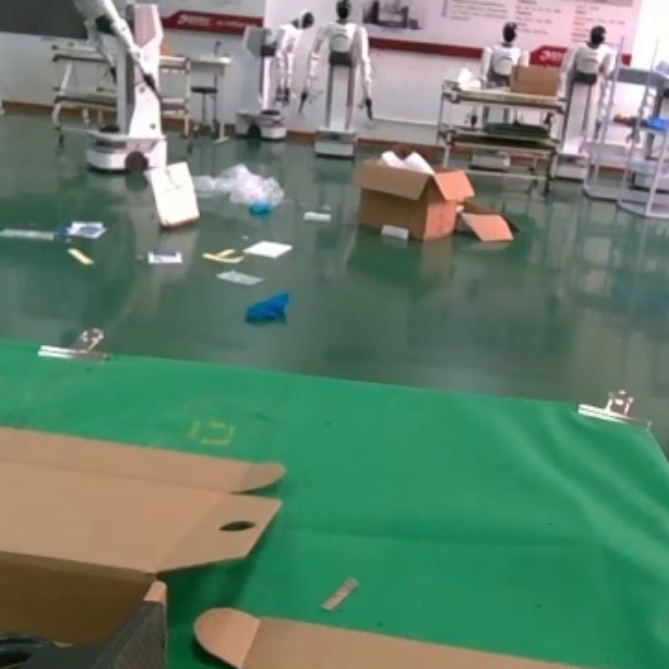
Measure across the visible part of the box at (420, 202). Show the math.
True size ≈ 60.3 cm
Opposite edges: (360, 196), (458, 207)
Size in pixels = sqrt((458 - 360)^2 + (207 - 196)^2) = 99 px
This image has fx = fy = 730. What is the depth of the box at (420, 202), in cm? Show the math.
Distance from the camera = focal length * true size / size in pixels = 730 * 60.3 / 99 = 444.6 cm
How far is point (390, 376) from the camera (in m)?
2.652
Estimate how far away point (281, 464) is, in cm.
62.5
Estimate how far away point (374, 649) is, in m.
0.443
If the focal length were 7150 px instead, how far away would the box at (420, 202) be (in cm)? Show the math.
Distance from the camera = focal length * true size / size in pixels = 7150 * 60.3 / 99 = 4355.0 cm
